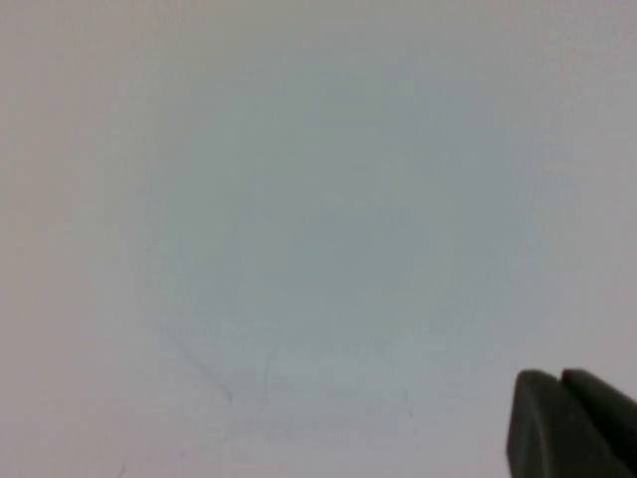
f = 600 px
The distance between the lens and the spot at <230, 401> is fifty-three centimetres.
The scene depth at the spot at <61, 177> is forty-eight centimetres.
Seen from the camera, the spot at <228, 130> lies at a depth of forty-seven centimetres.
As the crow flies, the spot at <230, 401> to the spot at <228, 130> is twenty-three centimetres.
Between the spot at <580, 40> and the spot at <267, 419>, the greater distance from the camera belongs to the spot at <267, 419>.
The distance from the camera to the spot at <216, 225> is forty-nine centimetres.
